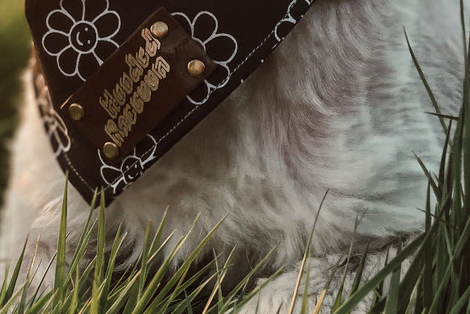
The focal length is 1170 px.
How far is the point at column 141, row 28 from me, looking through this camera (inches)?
16.0 inches
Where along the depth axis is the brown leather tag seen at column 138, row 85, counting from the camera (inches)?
16.1 inches
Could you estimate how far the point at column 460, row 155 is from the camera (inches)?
14.8 inches
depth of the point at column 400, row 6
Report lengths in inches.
16.8 inches
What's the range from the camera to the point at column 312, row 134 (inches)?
15.9 inches
